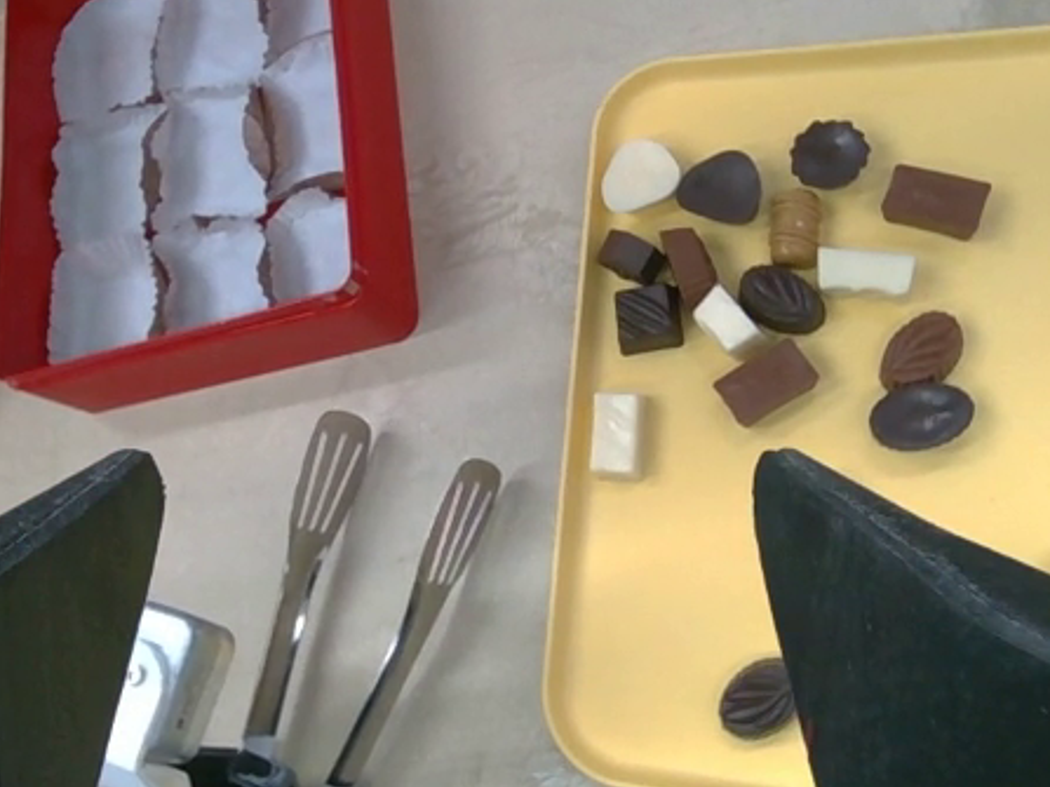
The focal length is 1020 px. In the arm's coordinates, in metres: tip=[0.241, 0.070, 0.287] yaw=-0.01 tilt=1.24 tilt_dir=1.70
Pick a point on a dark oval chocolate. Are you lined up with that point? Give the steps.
Dark oval chocolate: at (919, 419)
Spot straight below the gripper: (720, 613)
Gap right in the image: about 0.079 m
Gap up in the image: about 0.065 m
Image right, in the arm's axes = (cos(yaw), sin(yaw)) = (cos(-0.01), sin(-0.01)) = (1.000, -0.010)
Image up, in the arm's axes = (-sin(yaw), cos(yaw)) = (0.010, 1.000)
Move = gap right * image right + gap up * image up = 0.079 * (1.000, -0.010) + 0.065 * (0.010, 1.000) = (0.080, 0.064) m
Goal = tip + move = (0.241, 0.070) + (0.080, 0.064) = (0.321, 0.134) m
Distance to move = sqrt(0.080^2 + 0.064^2) = 0.102 m
Lined up (within 0.02 m)? 0.102 >= 0.02, so no
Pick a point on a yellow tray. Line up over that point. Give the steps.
Yellow tray: at (1022, 109)
Spot straight below the gripper: (720, 613)
Gap right in the image: about 0.135 m
Gap up in the image: about 0.191 m
Image right, in the arm's axes = (cos(yaw), sin(yaw)) = (cos(-0.01), sin(-0.01)) = (1.000, -0.010)
Image up, in the arm's axes = (-sin(yaw), cos(yaw)) = (0.010, 1.000)
Move = gap right * image right + gap up * image up = 0.135 * (1.000, -0.010) + 0.191 * (0.010, 1.000) = (0.137, 0.190) m
Goal = tip + move = (0.241, 0.070) + (0.137, 0.190) = (0.378, 0.260) m
Distance to move = sqrt(0.137^2 + 0.190^2) = 0.234 m
Lined up already (within 0.02 m)? 0.234 >= 0.02, so no
